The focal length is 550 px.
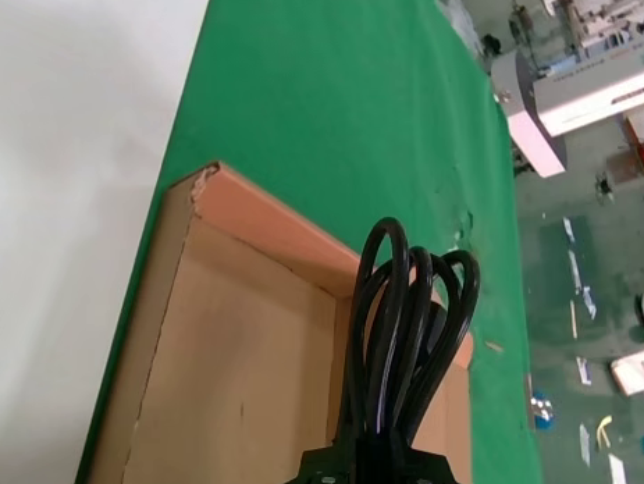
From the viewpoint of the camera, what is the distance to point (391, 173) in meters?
0.58

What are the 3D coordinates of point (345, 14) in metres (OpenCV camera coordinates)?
(0.026, -0.251, 0.598)

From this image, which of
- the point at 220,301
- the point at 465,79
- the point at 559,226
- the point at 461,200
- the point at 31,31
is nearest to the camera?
the point at 31,31

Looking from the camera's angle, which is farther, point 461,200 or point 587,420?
point 587,420

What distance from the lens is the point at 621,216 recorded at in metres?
5.41

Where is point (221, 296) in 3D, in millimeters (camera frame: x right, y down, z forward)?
(-65, 36, 357)

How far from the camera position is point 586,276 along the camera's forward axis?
3834mm

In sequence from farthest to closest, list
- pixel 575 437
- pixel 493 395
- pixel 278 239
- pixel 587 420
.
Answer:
pixel 587 420, pixel 575 437, pixel 493 395, pixel 278 239

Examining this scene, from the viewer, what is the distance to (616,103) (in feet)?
9.13

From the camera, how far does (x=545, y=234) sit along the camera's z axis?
11.109 ft

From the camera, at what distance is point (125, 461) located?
0.758ft

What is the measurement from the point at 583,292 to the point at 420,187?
3505 mm

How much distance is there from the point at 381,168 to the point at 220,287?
26.8 centimetres

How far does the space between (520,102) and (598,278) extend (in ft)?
6.59

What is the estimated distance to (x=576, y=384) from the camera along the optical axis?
10.058 feet

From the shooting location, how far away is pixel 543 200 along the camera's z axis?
11.585ft

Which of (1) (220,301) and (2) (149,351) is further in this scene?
(1) (220,301)

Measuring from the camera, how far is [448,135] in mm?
734

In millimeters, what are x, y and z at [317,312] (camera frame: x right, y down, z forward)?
(-3, 55, 429)

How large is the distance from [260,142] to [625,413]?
4.07 meters

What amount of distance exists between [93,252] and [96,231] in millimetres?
12

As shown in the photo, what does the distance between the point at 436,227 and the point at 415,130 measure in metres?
0.12

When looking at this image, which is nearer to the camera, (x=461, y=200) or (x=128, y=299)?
(x=128, y=299)
